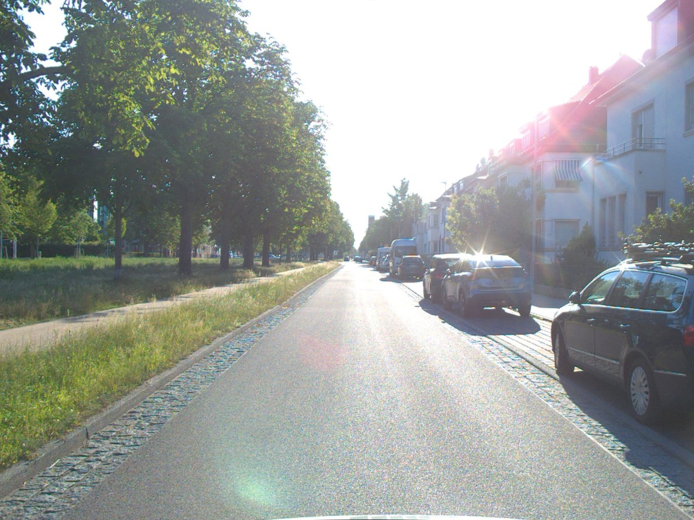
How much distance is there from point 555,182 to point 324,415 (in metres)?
33.0

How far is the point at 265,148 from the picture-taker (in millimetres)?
34028

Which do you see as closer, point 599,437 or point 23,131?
point 599,437

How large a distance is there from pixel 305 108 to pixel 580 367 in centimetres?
3722

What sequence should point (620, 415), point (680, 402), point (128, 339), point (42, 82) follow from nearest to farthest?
point (680, 402)
point (620, 415)
point (128, 339)
point (42, 82)

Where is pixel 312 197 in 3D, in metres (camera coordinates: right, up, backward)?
(-2.65, 4.64, -54.48)

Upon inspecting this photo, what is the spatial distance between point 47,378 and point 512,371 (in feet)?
19.0

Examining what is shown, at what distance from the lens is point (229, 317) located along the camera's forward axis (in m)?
14.7

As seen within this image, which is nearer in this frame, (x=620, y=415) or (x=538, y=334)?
(x=620, y=415)

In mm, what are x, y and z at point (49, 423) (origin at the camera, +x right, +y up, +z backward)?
(-2510, -1314, -6003)

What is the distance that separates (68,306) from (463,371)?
1034cm

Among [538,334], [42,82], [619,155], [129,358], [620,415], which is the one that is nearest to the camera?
[620,415]

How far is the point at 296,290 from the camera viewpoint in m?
28.0

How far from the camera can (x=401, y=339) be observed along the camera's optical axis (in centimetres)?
1276

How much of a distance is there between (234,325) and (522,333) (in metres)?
5.76

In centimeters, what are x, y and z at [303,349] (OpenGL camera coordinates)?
(-71, -139, -1147)

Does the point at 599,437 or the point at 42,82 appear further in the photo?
the point at 42,82

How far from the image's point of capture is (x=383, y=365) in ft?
31.8

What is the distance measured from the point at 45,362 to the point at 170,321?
14.2ft

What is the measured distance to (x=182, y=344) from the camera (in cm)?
1060

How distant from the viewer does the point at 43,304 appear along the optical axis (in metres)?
14.7

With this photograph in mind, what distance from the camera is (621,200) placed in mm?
23977

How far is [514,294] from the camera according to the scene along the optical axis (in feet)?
57.0
